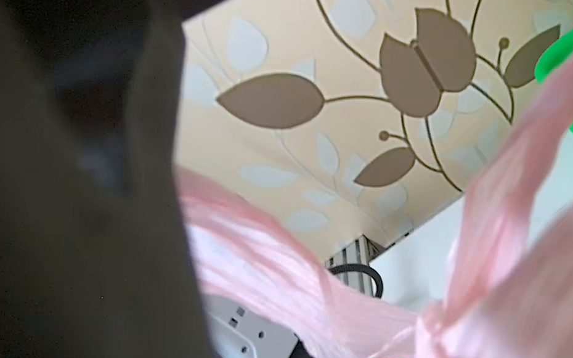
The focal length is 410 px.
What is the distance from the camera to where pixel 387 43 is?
60.7 centimetres

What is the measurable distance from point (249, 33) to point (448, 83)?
0.301 metres

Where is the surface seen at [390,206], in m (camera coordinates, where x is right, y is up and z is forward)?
(0.188, -0.045, 0.725)

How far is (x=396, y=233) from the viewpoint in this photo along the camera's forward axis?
748 mm

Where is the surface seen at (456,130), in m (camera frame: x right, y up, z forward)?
(0.284, 0.079, 0.653)

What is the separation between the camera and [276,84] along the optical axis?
0.652 meters

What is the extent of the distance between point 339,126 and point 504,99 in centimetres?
27.5

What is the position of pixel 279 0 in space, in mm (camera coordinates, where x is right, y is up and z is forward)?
(-1, 226, 603)

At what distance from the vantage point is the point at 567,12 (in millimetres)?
554

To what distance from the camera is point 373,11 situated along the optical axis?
591 millimetres

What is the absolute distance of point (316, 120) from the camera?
67.0 cm

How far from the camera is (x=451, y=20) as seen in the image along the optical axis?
1.908ft

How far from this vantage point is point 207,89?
66.6cm

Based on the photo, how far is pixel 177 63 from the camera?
7.6 cm

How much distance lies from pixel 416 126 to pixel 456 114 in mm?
69
